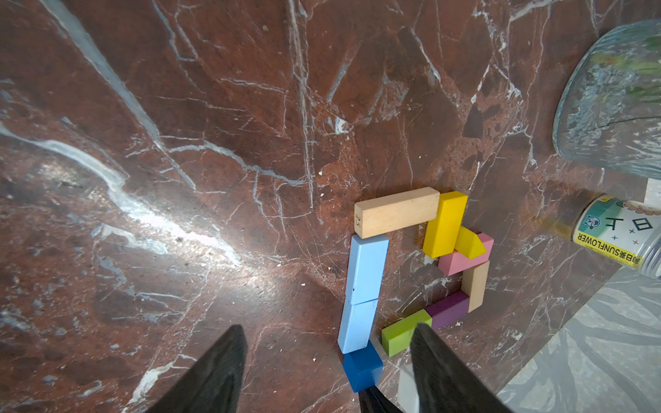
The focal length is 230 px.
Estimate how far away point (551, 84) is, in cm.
22.1
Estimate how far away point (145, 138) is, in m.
0.121
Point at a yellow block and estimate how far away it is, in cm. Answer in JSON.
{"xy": [445, 223], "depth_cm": 21.8}
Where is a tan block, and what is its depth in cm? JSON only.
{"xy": [397, 213], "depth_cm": 19.0}
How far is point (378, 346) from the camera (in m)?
0.282
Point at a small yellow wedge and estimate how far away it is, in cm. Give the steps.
Position in the image: (468, 243)
Edge pixels: (457, 236), (483, 253)
Span in pixels = sqrt((483 - 457)**2 + (253 - 236)**2) = 31 px
Actual span ~ 3.0 cm
Depth = focal length * actual span / span in pixels = 230 * 3.0 / 31 = 22.3 cm
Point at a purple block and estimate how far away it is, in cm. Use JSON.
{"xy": [447, 309], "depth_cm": 28.4}
